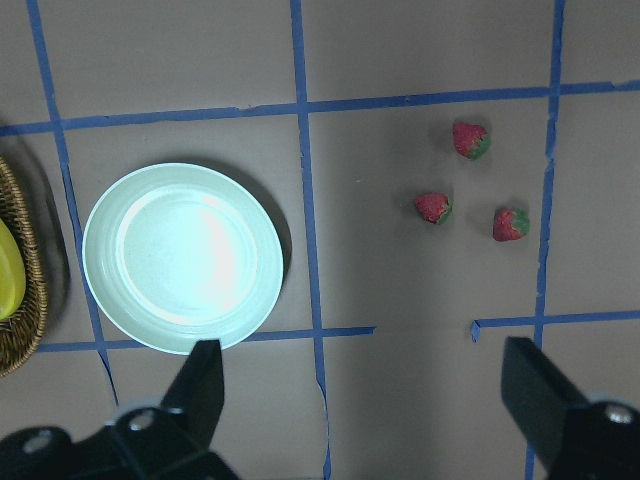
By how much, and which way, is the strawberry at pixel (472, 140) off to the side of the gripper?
113 millimeters right
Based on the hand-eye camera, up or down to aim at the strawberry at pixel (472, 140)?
Up
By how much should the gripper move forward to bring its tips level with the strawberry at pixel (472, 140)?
288 millimeters
